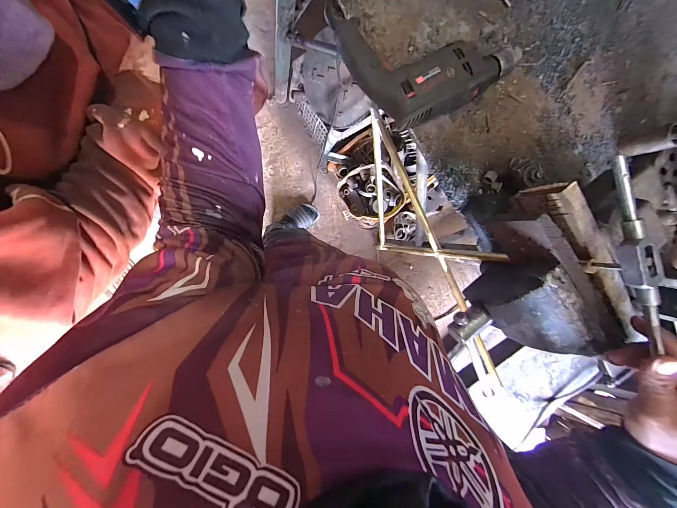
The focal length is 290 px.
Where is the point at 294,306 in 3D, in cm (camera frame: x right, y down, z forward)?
(-3.5, 4.2, 22.7)

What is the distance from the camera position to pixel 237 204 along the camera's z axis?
282mm

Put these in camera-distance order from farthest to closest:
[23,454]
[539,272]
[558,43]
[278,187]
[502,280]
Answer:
[278,187], [558,43], [502,280], [539,272], [23,454]

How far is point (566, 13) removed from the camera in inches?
20.11

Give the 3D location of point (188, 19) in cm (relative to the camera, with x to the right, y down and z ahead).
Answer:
(-10.6, -16.6, 20.3)

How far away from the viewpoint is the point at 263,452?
13.2 centimetres

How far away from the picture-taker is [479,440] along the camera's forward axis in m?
0.24

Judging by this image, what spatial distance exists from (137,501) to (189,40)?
0.27 metres

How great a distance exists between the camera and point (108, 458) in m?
0.11

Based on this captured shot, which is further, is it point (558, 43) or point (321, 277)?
point (558, 43)

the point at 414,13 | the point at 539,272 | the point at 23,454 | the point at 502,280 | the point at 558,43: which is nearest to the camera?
the point at 23,454

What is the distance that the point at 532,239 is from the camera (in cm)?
31.7

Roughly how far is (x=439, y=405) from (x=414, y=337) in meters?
0.07

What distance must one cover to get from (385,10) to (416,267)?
1.19m

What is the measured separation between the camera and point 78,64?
290mm

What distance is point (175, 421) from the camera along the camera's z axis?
125 mm

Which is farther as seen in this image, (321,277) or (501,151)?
(501,151)

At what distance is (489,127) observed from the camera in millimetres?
502

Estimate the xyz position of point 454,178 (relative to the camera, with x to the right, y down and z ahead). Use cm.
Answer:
(19.2, -12.4, 47.2)

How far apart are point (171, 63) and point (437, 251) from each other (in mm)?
518

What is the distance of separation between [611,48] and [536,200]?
0.47m

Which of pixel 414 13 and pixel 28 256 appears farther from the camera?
pixel 414 13

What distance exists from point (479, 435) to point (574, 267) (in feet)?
0.66
